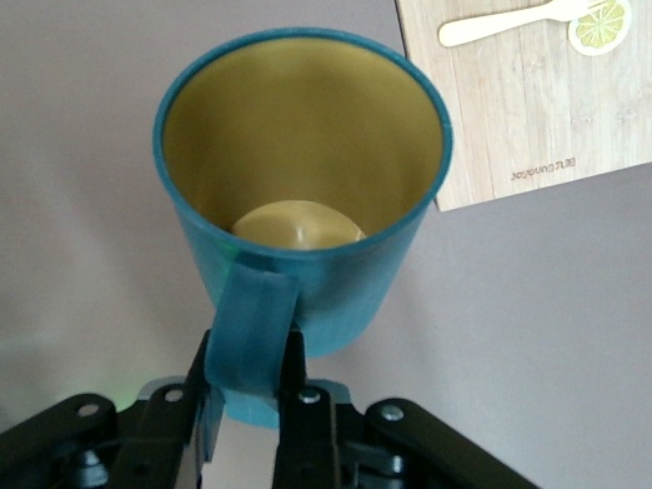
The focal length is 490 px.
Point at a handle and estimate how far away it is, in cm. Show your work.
Position in the image: (461, 31)
Endpoints: (438, 36), (546, 15)
Size in pixels = √((546 - 438)² + (36 - 15)²) = 110 px
Real size ≈ 10.3 cm
Depth = focal length · real size / size in pixels = 490 · 10.3 / 110 = 45.9 cm
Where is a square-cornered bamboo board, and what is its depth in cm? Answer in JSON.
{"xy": [545, 114], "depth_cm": 51.4}
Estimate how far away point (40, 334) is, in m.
0.691
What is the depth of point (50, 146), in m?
0.567
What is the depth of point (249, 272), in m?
0.125
